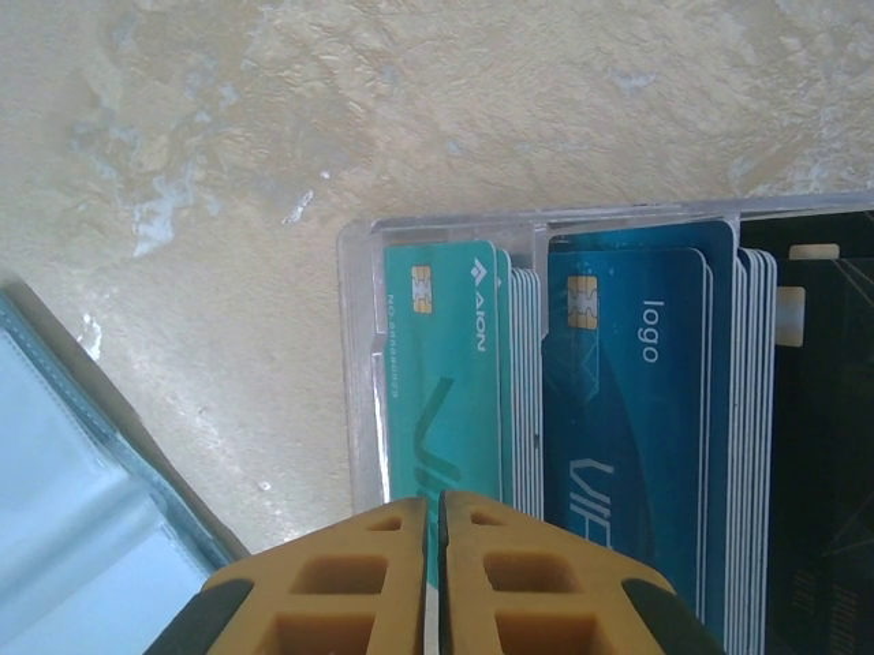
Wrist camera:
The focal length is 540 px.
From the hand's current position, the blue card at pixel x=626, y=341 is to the right.
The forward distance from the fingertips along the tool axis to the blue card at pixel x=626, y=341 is 2.2 centimetres.
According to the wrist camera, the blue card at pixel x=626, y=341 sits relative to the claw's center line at 2.3 centimetres up.
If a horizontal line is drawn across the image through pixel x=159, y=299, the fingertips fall below it.
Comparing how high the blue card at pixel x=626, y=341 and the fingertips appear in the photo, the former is higher.
